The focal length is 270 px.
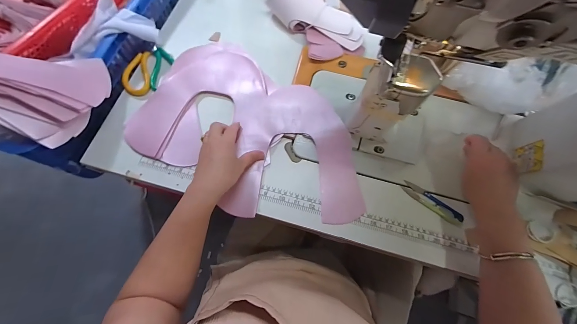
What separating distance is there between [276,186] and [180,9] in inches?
18.13

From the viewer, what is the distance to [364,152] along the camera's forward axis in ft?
1.519

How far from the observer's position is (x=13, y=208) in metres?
1.169

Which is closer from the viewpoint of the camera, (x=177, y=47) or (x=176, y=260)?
(x=176, y=260)

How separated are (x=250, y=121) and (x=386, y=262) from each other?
396mm

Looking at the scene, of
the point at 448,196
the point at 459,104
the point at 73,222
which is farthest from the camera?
the point at 73,222

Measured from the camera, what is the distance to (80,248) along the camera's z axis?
3.757 feet

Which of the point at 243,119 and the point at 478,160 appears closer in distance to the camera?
the point at 478,160

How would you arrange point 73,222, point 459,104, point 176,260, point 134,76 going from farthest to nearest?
point 73,222 > point 134,76 > point 459,104 > point 176,260

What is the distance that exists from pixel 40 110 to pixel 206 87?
9.86 inches

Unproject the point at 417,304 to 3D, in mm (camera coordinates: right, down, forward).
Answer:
(503, 557, 1043)

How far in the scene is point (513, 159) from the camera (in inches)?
17.73

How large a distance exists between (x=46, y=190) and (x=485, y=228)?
1.555 m

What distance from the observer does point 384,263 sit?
0.548m

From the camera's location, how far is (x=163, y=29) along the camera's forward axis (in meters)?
0.571

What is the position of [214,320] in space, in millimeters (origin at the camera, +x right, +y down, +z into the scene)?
(-75, 161, 271)

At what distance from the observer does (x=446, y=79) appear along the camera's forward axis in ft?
1.583

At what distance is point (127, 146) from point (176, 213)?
0.183 metres

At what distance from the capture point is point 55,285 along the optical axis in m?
1.089

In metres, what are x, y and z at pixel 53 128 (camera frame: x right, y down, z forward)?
(-0.368, -0.053, 0.417)

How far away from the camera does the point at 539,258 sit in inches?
16.04

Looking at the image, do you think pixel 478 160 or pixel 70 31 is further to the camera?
pixel 70 31

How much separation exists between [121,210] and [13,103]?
3.037 ft
